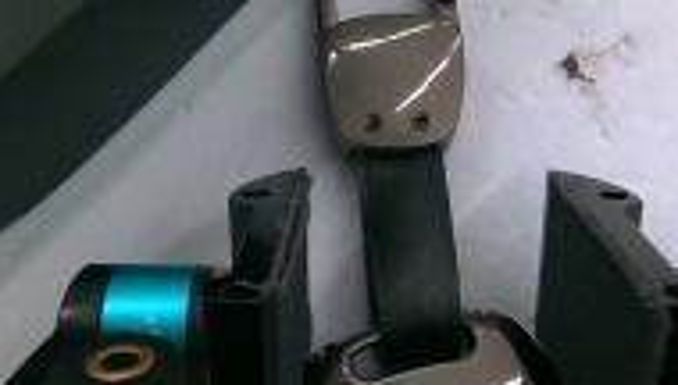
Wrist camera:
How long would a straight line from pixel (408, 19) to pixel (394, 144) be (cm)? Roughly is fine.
2 centimetres.
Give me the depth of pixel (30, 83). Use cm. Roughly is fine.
9 centimetres.
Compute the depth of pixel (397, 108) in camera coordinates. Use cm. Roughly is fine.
11 centimetres.
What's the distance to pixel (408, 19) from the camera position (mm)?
112 millimetres.
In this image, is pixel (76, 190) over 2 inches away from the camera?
Yes.
